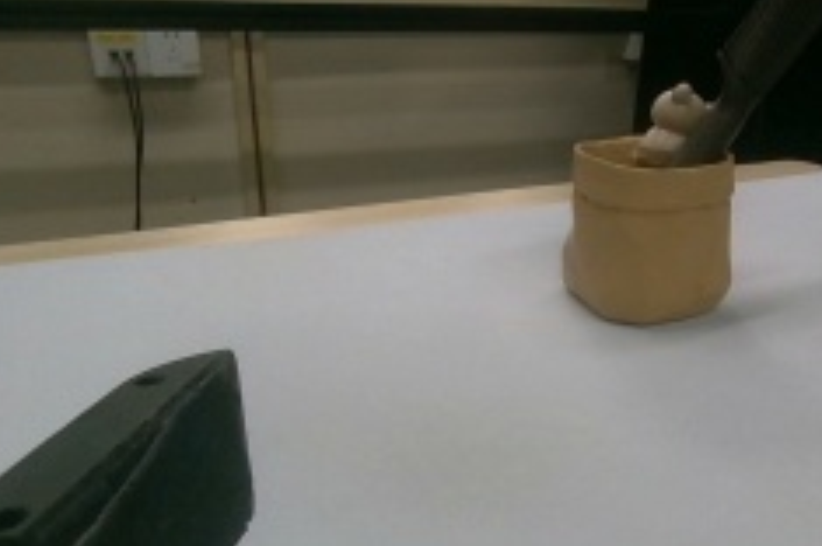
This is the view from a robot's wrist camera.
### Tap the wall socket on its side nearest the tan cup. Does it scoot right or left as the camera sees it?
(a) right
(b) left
(b)

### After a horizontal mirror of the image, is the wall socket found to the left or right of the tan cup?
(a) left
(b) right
(b)

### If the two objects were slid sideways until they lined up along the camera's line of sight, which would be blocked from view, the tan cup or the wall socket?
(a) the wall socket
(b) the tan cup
(a)

